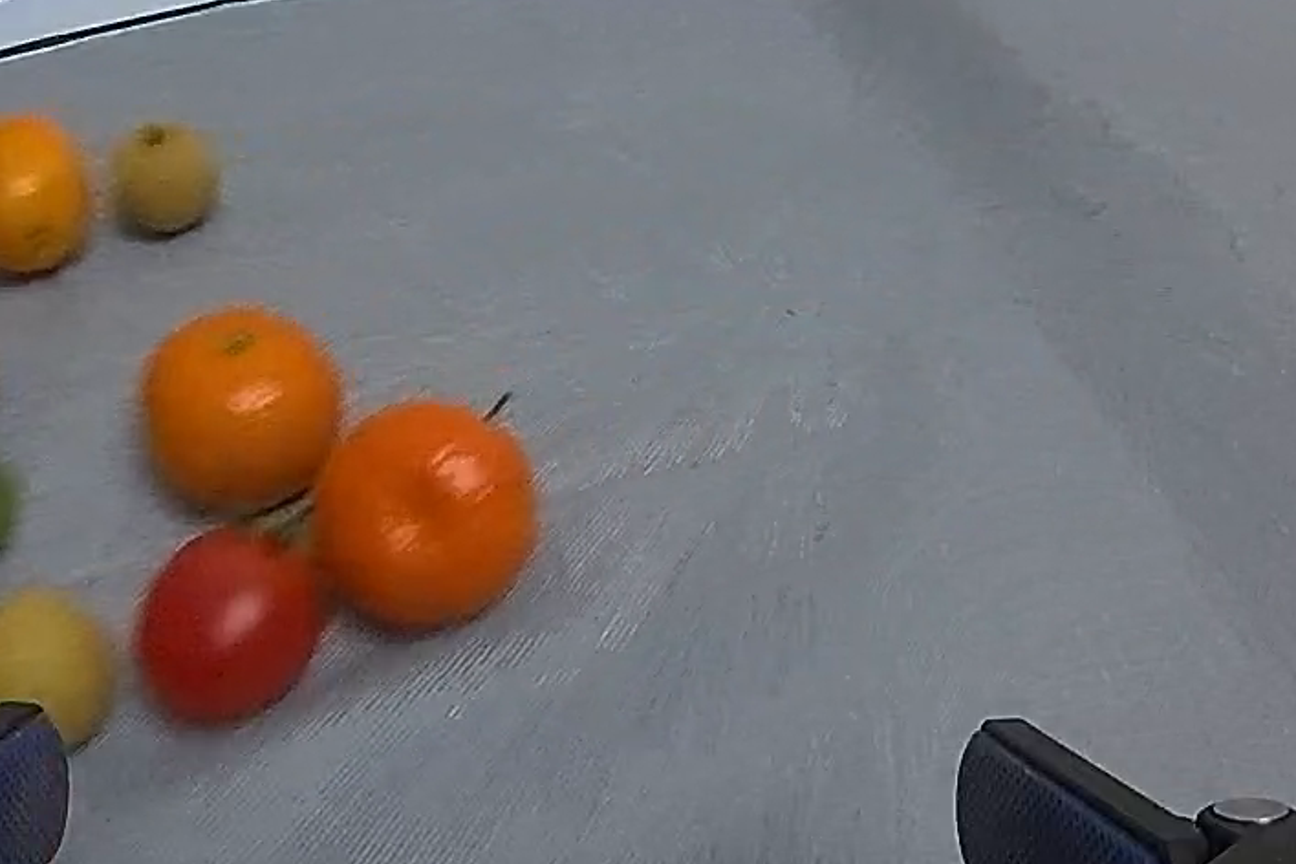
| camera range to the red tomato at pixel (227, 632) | 21.9 cm |
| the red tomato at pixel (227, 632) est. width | 2.9 cm |
